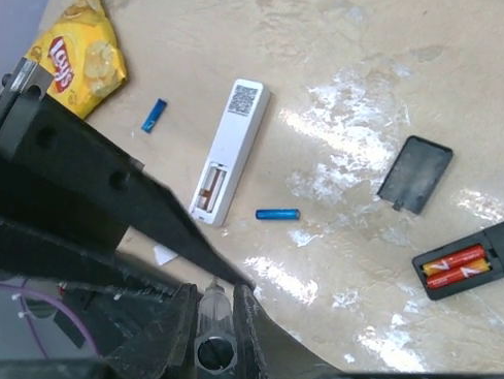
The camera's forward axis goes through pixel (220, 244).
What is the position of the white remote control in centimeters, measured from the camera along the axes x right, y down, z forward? [1.2, -9.5, 40.7]
